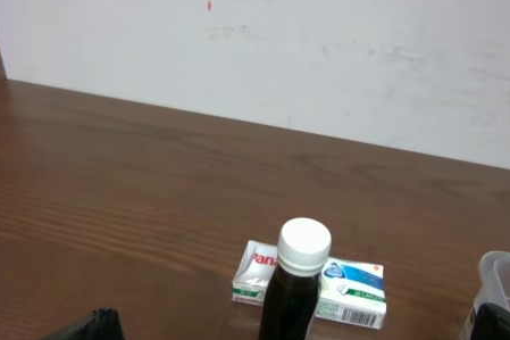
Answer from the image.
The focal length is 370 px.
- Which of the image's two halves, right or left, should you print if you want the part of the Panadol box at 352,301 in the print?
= right
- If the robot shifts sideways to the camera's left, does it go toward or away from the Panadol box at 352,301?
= away from
